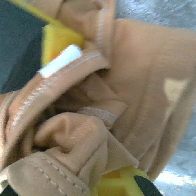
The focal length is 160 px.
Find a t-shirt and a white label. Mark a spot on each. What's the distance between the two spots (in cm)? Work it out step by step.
T-shirt: pixel (143, 82), depth ≈ 9.8 cm
White label: pixel (59, 60), depth ≈ 8.8 cm
Offset across the image ≈ 5.2 cm
Depth offset = 9.8 - 8.8 = 1.0 cm
Straight-line distance = sqrt(offset across the image^2 + depth offset^2) = sqrt(5.2^2 + 1.0^2) = 5.3 cm
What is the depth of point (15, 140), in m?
0.079
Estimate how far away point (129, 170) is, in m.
0.067
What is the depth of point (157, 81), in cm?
9.4
